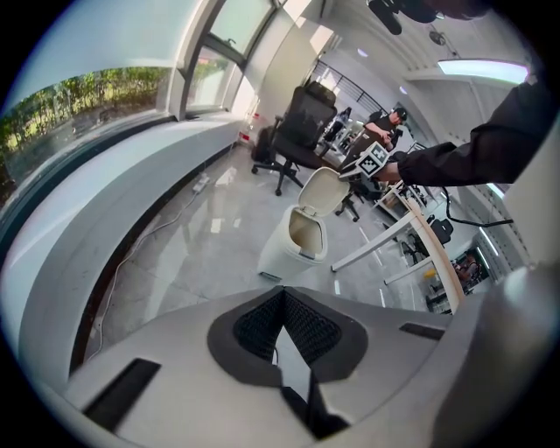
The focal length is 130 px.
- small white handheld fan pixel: small white handheld fan not found
- camera-nearest of the surface at (309, 210) and the bin: bin
- nearer to lens (the surface at (374, 243) / the surface at (258, 105)): surface at (374, 243)
